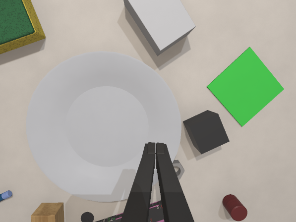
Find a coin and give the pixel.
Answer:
(87, 218)

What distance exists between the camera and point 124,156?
0.30 metres

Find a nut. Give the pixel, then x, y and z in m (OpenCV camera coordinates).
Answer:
(180, 168), at (0.050, 0.088, 0.301)

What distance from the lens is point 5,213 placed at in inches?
12.33

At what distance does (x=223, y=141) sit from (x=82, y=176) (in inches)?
8.30

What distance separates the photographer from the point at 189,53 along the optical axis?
293 mm

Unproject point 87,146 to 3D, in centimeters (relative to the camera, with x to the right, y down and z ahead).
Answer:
(-9.1, 5.4, 30.1)

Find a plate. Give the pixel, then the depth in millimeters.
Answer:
[100, 123], 297 millimeters

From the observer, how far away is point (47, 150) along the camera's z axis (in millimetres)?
287

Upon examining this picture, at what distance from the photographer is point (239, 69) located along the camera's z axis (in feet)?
0.97

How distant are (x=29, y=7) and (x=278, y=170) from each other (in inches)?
17.29

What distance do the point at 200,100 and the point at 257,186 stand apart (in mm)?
174

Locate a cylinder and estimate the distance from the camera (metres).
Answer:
(234, 208), 0.291 metres

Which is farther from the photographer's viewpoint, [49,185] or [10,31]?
[49,185]

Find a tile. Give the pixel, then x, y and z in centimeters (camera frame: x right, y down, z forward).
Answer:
(245, 87), at (14.9, -3.7, 30.0)

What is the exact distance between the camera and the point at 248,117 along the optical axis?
30.6cm

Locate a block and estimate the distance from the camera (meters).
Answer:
(206, 131), 0.265 meters

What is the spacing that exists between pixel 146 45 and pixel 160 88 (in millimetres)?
67

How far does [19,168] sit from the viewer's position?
0.30 metres

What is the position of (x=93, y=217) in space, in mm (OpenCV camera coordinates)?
(-87, 172, 318)

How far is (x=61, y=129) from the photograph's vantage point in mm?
294
